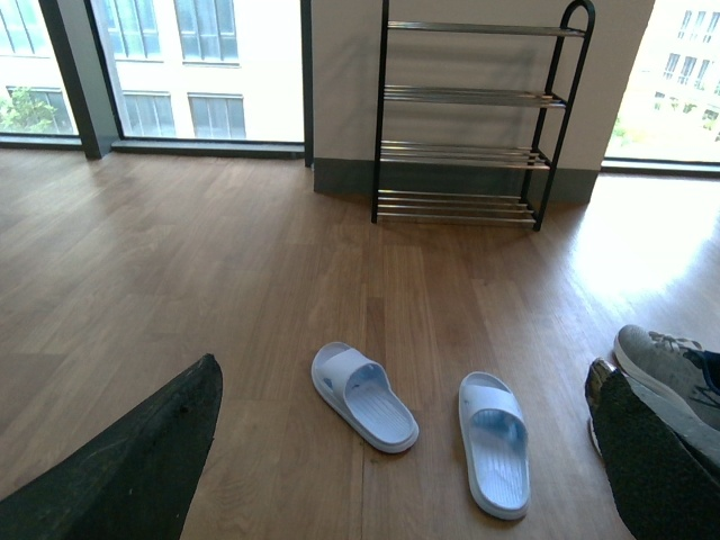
Query: What's the range from the camera to pixel <296, 212> in meters? Leave out the unit.
Result: 1.375
Query: What's the range from the camera to pixel <397, 263> in meters? Leave out the unit.
Result: 1.113
Query: What's the range from the camera to pixel <106, 131> in meters? Leave out the unit.
Result: 1.852
Query: What's the range from the camera to pixel <566, 303> in meters? Leave out the unit.
Result: 0.979
Query: What's the range from the camera to pixel <541, 150> in meters? Leave out the unit.
Result: 1.419
Query: What's the range from the camera to pixel <488, 393> in meters? Leave out the unit.
Result: 0.699
Query: What is the direct line distance between pixel <541, 150> and pixel <296, 212> in meters? Leave out the unit.
Result: 0.799
Query: Distance from camera to pixel <605, 270>: does it exceed 0.6 meters?
Result: yep
